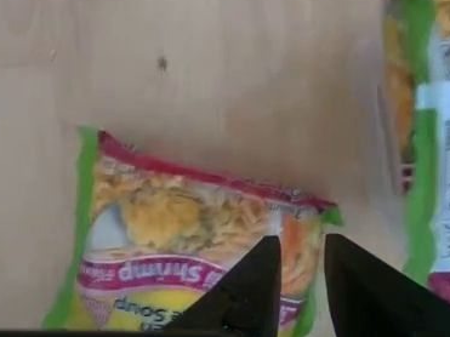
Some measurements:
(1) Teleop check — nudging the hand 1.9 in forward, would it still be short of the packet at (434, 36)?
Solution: no
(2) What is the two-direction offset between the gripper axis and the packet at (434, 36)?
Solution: right 1.6 in; up 2.2 in
